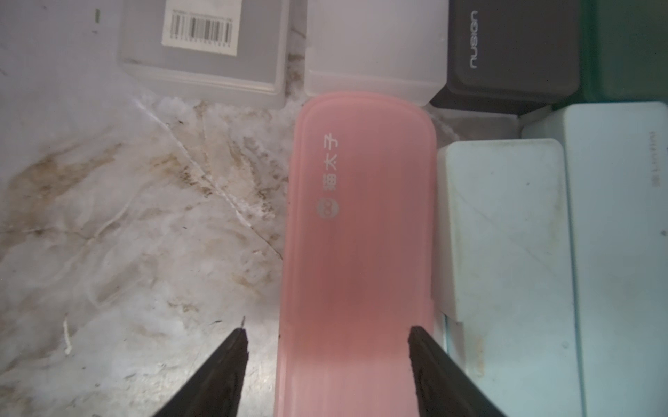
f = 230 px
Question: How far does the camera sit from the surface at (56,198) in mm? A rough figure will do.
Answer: 119 millimetres or so.

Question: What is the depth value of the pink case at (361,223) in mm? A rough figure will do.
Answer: Maybe 111 millimetres.

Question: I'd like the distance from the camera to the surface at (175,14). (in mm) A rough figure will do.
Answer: Roughly 102 millimetres from the viewpoint.

